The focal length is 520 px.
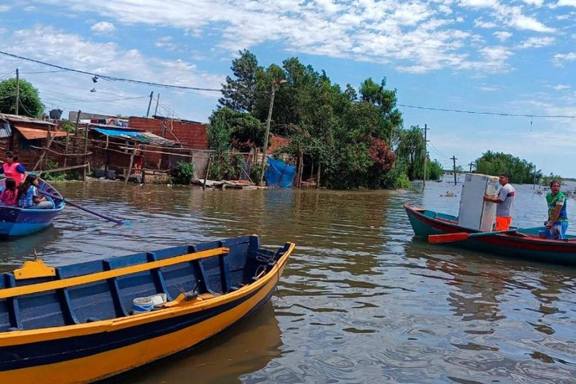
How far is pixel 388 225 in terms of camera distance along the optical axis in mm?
17938

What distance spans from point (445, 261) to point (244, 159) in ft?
70.2

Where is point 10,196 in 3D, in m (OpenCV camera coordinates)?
(-5.97, 0.10, 11.25)

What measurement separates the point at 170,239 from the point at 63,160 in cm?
1720

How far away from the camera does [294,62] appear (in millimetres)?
40000

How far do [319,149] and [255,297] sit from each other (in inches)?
1168

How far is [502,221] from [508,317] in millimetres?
5588

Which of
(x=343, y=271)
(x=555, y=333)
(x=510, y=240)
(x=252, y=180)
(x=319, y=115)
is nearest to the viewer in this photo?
(x=555, y=333)

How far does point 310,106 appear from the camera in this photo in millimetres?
39000

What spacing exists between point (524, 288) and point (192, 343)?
22.3 feet

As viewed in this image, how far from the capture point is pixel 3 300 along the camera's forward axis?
4734 millimetres

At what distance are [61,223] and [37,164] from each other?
41.7 feet

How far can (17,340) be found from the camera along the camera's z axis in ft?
13.0

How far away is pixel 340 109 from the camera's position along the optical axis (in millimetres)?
41469

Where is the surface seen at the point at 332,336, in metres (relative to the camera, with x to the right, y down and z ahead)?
(0.57, 1.85, 6.68)

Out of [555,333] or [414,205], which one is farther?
[414,205]

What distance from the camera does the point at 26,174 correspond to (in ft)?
37.7

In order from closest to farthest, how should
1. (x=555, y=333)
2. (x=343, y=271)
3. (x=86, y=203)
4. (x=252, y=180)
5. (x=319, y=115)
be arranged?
1. (x=555, y=333)
2. (x=343, y=271)
3. (x=86, y=203)
4. (x=252, y=180)
5. (x=319, y=115)

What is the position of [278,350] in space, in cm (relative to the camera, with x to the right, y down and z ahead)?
(-11, 187, 618)

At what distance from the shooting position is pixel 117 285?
580cm

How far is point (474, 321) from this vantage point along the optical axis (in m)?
7.66

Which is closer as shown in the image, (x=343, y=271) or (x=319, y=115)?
(x=343, y=271)
